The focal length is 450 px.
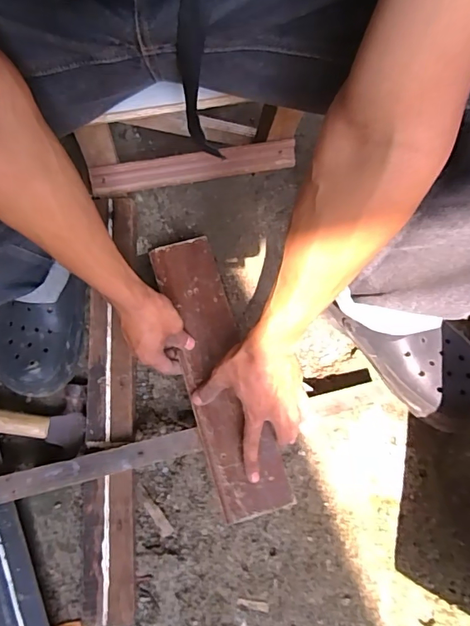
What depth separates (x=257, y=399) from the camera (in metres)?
0.499

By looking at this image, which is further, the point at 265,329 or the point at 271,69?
the point at 265,329

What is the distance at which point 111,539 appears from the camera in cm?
53.5

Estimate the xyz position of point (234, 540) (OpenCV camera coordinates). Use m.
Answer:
(-0.008, 0.281, 0.584)

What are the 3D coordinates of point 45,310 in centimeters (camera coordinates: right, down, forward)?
(-25.3, -0.6, 56.3)

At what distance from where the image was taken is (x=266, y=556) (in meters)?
0.586

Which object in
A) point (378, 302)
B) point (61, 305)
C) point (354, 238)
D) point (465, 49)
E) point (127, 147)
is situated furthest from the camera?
point (127, 147)

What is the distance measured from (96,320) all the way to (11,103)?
35.2 centimetres

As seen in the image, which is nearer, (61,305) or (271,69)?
(271,69)

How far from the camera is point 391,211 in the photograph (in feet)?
0.986

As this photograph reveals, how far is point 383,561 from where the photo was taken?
598 millimetres

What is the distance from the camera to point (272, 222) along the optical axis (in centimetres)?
72.0

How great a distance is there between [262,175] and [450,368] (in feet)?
1.296

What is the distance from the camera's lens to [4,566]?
50.7 cm

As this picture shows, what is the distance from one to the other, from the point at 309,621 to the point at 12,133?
612 millimetres

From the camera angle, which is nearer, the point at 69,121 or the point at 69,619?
the point at 69,121

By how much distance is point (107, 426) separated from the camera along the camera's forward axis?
0.565 meters

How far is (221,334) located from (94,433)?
205 mm

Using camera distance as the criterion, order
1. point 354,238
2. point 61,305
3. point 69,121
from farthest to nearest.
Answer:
point 61,305 > point 69,121 > point 354,238

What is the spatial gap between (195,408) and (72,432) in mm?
170

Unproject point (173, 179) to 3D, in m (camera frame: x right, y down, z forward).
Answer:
(-0.092, -0.189, 0.608)

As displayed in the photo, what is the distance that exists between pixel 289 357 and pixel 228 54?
11.44 inches

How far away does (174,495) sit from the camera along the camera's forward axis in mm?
596
